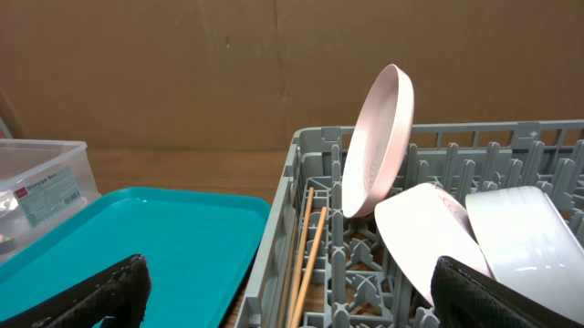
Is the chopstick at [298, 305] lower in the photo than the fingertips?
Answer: Yes.
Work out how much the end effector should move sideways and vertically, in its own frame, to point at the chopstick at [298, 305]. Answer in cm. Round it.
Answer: The in-plane displacement from the gripper axis to the chopstick at [298, 305] amounts to 1 cm to the right and 16 cm down.
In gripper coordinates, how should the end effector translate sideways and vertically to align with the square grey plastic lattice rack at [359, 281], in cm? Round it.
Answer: Shift 7 cm to the right and 15 cm down.
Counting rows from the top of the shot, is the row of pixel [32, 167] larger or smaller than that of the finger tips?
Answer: The row number is smaller for pixel [32, 167].
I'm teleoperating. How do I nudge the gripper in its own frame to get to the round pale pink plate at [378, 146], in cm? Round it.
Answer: The fingertips will meet the round pale pink plate at [378, 146] after a gripper-frame move of 11 cm to the right, 6 cm down and 27 cm forward.
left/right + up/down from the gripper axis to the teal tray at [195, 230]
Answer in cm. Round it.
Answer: The sideways and vertical offset from the gripper's axis to the teal tray at [195, 230] is 13 cm to the left and 19 cm down.
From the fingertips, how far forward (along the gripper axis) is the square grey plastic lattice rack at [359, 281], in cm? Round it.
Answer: 14 cm in the pointing direction.
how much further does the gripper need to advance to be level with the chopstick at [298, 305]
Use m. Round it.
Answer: 0.12 m or so.
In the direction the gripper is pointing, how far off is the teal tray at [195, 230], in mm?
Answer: About 265 mm along the axis.
